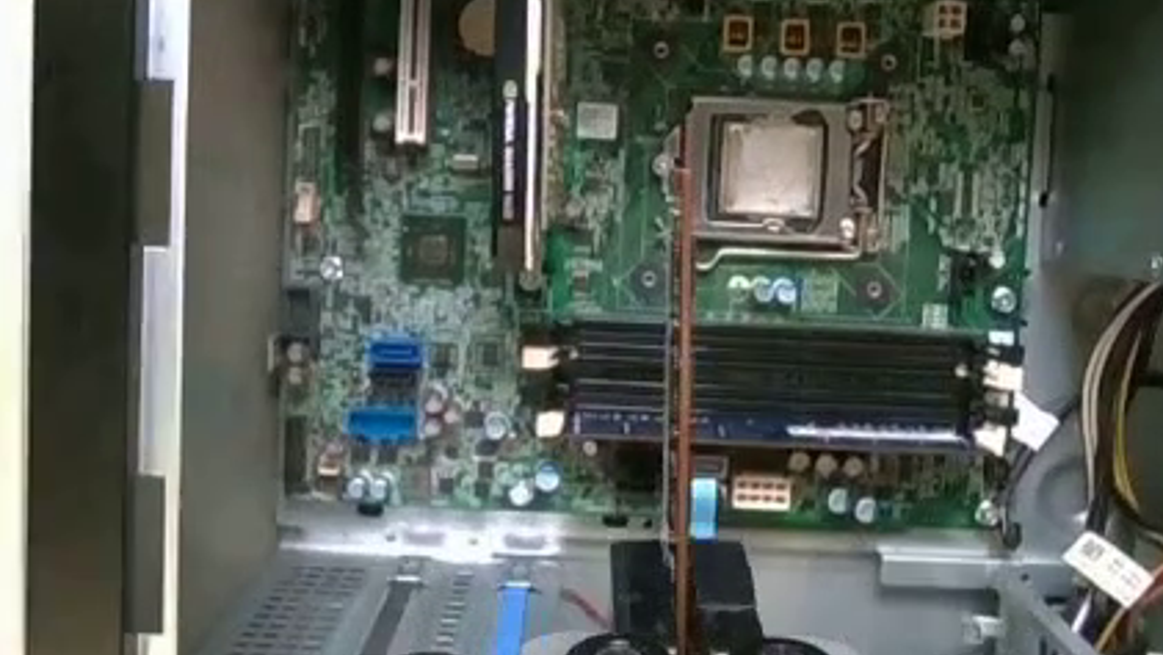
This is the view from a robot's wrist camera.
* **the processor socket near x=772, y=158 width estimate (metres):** 0.050
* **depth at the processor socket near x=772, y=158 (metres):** 0.356
